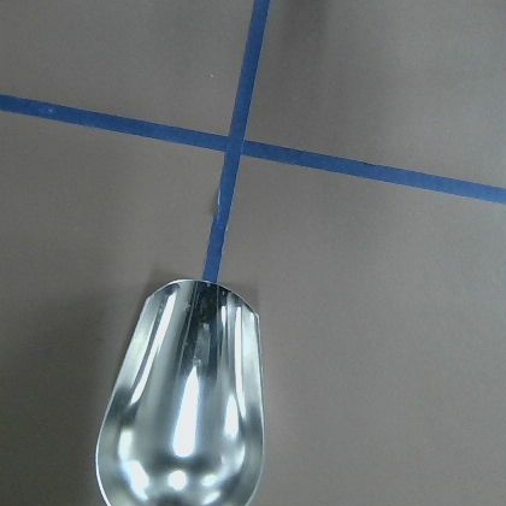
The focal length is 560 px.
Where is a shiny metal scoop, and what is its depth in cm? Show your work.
Position in the image: (181, 434)
Opposite edges: (110, 400), (262, 400)
Size in the image = 262 - 110 = 152 px
Physical size ≈ 9.1 cm
Distance from the camera = focal length * physical size / size in the image = 560 * 9.1 / 152 = 33.5 cm
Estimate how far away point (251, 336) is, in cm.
34.2
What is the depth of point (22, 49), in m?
0.347
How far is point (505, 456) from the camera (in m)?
0.366
